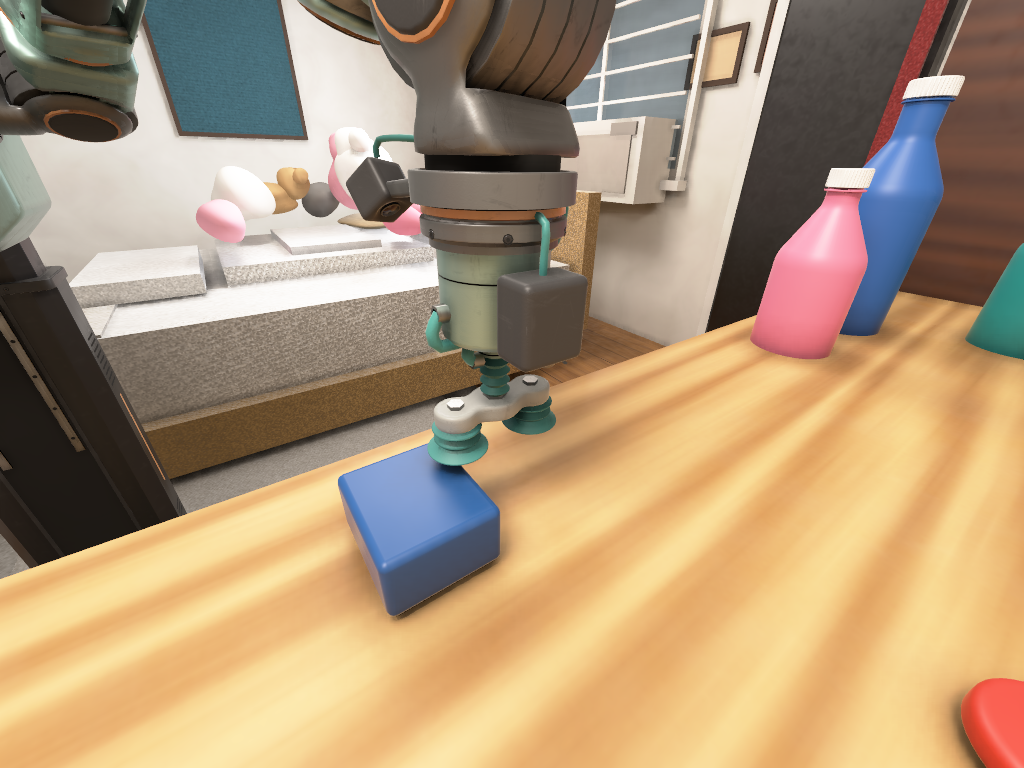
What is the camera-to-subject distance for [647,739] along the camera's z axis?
0.146m

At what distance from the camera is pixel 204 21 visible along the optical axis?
273.4cm

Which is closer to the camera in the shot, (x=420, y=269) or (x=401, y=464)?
(x=401, y=464)

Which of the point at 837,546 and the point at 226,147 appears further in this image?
the point at 226,147

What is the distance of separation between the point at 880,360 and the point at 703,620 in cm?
41.7

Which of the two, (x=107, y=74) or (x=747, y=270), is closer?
(x=107, y=74)

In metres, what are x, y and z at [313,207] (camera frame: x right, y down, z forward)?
(-1.315, -1.169, 2.686)

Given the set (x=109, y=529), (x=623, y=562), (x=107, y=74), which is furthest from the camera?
(x=109, y=529)

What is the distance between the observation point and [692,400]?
1.166 feet

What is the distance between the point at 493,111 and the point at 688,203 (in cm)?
263.1

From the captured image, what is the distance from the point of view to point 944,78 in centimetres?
39.4

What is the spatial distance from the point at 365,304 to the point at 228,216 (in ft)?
2.178

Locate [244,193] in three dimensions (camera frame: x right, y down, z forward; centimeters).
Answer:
(-135.2, -96.3, 204.8)

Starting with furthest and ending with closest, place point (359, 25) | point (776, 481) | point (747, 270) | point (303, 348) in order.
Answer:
point (747, 270) > point (303, 348) > point (776, 481) > point (359, 25)

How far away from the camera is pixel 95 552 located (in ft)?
0.696

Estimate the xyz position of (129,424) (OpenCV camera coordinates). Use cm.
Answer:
(-71.9, 7.6, 76.2)

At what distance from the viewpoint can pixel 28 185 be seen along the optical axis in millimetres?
507

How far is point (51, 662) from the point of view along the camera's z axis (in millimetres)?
166

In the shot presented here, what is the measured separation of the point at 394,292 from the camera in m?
1.761

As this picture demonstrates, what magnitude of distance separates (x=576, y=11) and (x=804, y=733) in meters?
0.263

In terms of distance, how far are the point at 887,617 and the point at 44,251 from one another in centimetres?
433.1

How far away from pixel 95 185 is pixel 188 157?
0.597m

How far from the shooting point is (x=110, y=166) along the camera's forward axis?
2766 mm
